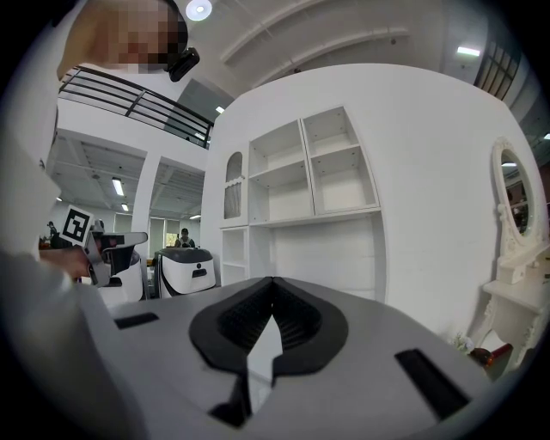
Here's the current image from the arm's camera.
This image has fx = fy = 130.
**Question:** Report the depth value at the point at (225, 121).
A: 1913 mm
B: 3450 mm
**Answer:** A: 1913 mm

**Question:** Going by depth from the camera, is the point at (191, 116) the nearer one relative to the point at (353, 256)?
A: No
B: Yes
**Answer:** A: No

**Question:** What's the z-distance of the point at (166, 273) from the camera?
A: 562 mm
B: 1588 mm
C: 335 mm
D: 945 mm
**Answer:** D: 945 mm

